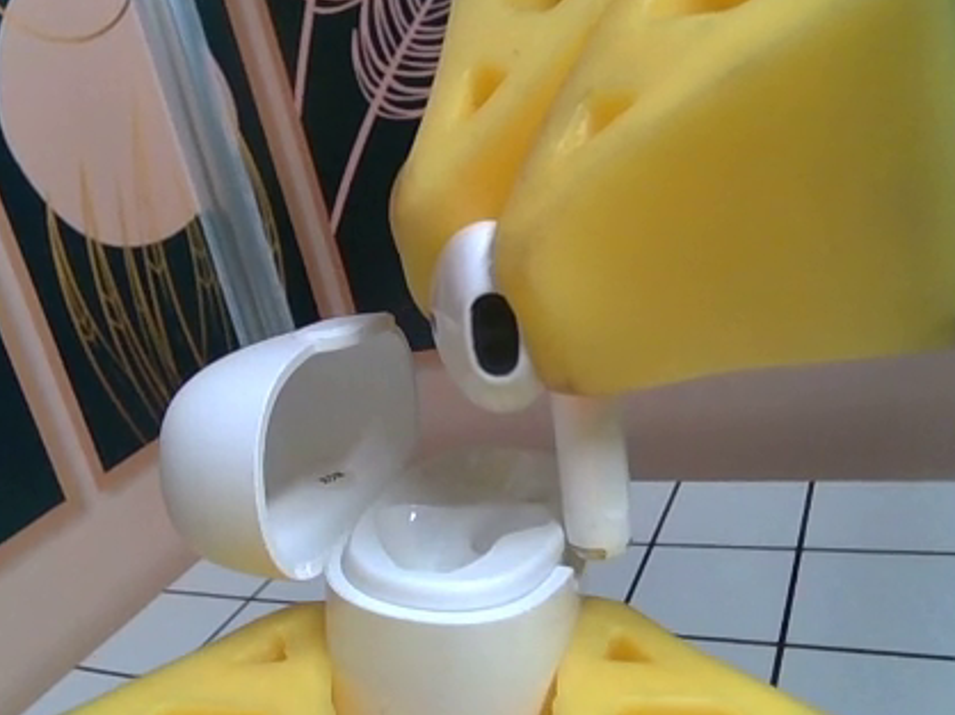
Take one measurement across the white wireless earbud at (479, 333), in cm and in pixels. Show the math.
Real span ~ 1.4 cm
Endpoints: (452, 239), (502, 410)
Span in the image = sqrt((502 - 452)**2 + (410 - 239)**2) = 178 px
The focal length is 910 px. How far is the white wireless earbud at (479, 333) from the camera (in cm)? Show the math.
Distance = focal length * real span / span in the image = 910 * 1.4 / 178 = 7.2 cm
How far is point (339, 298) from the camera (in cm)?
89.3
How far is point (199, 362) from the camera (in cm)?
86.4
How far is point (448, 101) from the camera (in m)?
0.082
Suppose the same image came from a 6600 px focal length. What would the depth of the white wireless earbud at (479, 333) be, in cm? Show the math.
Distance = focal length * real span / span in the image = 6600 * 1.4 / 178 = 51.9 cm
